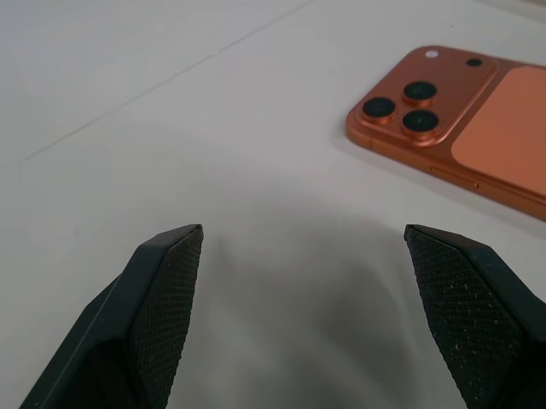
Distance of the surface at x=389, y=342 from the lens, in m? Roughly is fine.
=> ~0.10 meters
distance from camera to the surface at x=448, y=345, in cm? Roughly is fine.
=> ~8 centimeters
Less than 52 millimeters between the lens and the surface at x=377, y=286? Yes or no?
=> No
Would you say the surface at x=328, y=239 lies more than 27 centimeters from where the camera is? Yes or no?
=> No
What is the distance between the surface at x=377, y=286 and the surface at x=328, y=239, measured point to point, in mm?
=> ~25 millimeters
